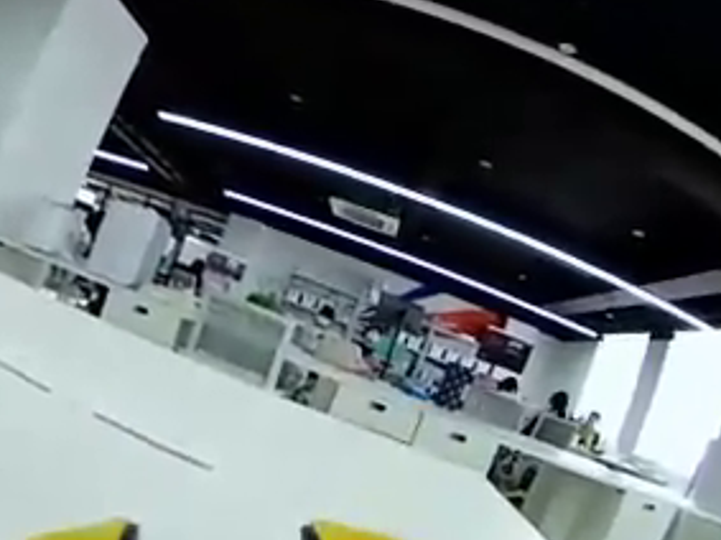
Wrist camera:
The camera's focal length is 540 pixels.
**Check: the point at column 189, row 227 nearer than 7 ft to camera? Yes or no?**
No

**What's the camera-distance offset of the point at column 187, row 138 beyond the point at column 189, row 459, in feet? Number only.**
14.3

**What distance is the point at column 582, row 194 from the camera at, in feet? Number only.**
13.0

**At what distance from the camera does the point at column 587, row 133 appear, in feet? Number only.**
10.5

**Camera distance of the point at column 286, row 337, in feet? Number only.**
7.5

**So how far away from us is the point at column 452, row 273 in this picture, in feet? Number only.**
15.9

